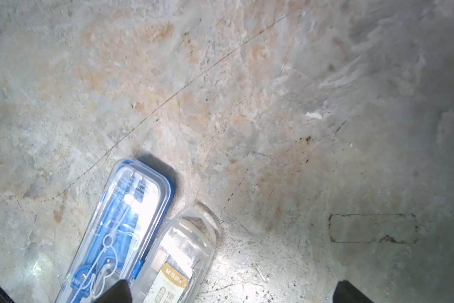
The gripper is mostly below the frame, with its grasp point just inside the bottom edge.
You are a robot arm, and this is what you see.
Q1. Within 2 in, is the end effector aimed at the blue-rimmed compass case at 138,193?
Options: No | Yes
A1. No

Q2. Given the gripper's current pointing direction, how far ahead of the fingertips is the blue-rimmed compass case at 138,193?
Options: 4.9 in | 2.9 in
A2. 2.9 in

